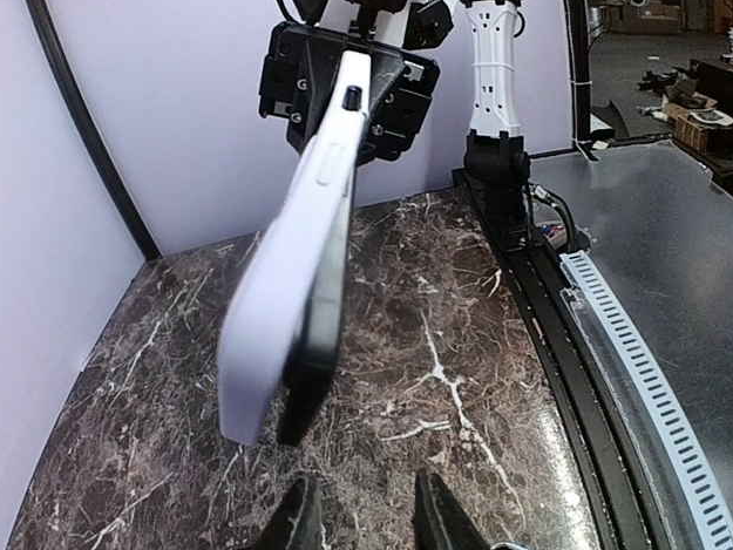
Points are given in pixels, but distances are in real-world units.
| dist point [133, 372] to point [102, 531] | 26.3 cm |
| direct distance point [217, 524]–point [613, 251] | 59.8 cm |
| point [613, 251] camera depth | 49.8 cm |
